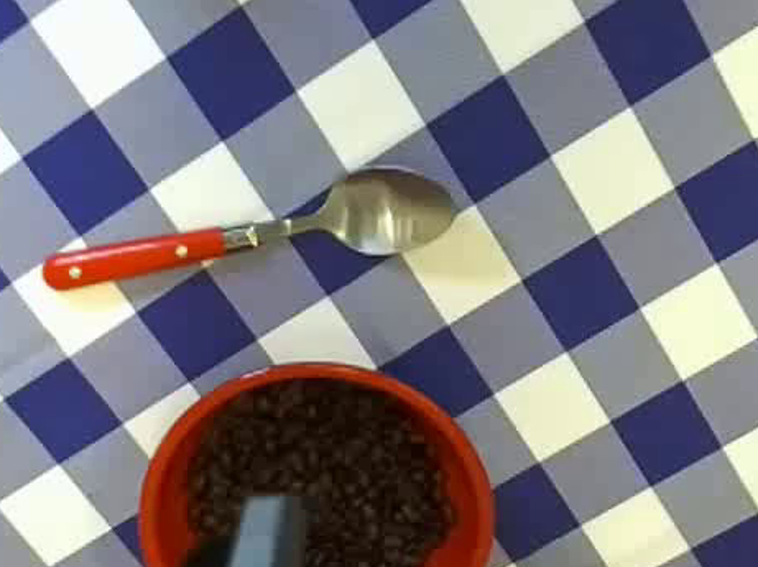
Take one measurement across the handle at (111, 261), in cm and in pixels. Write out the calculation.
Real size ≈ 8.5 cm
Edge pixels: (43, 275), (224, 239)
Size in pixels = √((224 − 43)² + (275 − 239)²) = 185 px
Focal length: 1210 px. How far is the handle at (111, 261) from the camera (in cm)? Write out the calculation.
Depth = focal length × real size / size in pixels = 1210 × 8.5 / 185 = 55.6 cm
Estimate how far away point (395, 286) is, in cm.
57.0
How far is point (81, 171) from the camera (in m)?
0.55
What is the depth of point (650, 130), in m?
0.54
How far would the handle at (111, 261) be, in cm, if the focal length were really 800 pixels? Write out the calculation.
Depth = focal length × real size / size in pixels = 800 × 8.5 / 185 = 36.8 cm
